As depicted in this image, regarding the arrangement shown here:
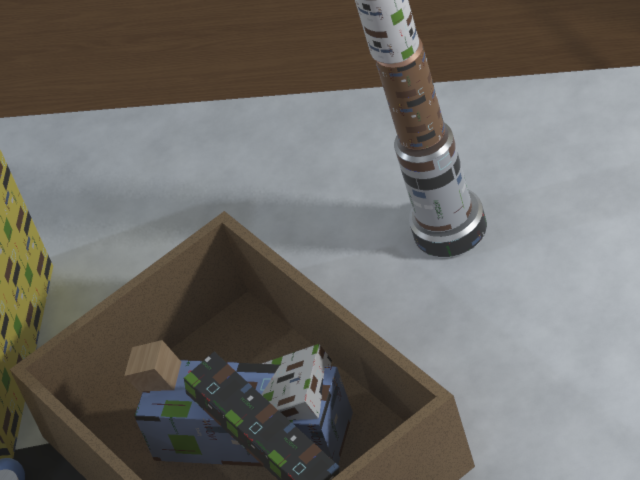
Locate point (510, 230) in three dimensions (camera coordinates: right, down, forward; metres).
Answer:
(0.216, -0.011, 2.933)

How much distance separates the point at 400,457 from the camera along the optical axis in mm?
2627

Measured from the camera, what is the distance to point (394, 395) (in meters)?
2.750

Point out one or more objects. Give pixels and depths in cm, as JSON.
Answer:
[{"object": "can", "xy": [435, 184], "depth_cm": 284.7}, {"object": "box", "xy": [298, 383], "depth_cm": 271.8}]

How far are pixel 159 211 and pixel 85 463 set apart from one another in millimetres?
417

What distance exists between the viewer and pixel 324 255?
117.04 inches

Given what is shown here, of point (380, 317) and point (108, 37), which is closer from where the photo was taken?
point (380, 317)

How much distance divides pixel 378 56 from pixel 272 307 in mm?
351

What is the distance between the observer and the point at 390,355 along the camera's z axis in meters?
2.688

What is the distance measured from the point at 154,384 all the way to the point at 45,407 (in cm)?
11.9

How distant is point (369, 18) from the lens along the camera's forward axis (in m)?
2.684

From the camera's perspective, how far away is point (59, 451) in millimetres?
2855

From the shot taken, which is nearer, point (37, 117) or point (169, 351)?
point (169, 351)

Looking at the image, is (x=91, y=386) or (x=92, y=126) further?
(x=92, y=126)

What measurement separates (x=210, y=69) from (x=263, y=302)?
5.522 feet

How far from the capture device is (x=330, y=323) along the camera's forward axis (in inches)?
109.36

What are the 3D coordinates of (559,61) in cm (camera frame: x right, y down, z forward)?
(40.5, -30.2, 438.4)

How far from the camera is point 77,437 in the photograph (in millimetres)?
2722
